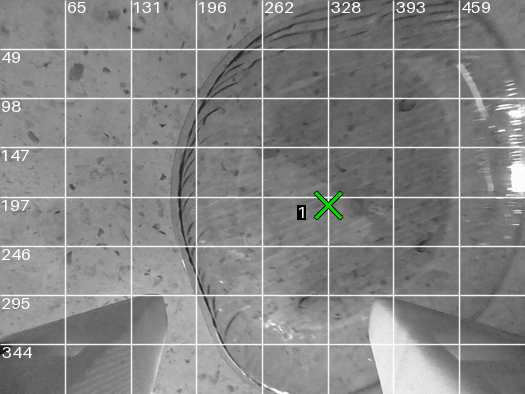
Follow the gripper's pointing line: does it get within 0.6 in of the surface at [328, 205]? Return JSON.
{"result": false}
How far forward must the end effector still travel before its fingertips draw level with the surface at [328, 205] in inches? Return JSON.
{"result_in": 1.8}
